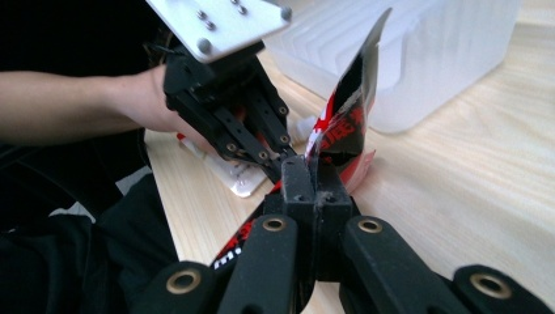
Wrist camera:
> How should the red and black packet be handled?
Grip it gently but firmly so the thin, crinkled wrapper doesn't tear or slip.
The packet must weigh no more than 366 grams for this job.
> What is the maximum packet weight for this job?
366 grams
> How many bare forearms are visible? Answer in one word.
One
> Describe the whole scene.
A black gripper in the foreground holds a red and black packet over a light wooden table. Another black gripper with a pale plate on top is beside it, with a person's arm reaching in from the left. A translucent plastic container sits on the table behind them.
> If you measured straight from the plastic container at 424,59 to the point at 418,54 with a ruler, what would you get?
0.009 m.
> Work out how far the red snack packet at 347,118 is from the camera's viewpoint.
0.097 m.
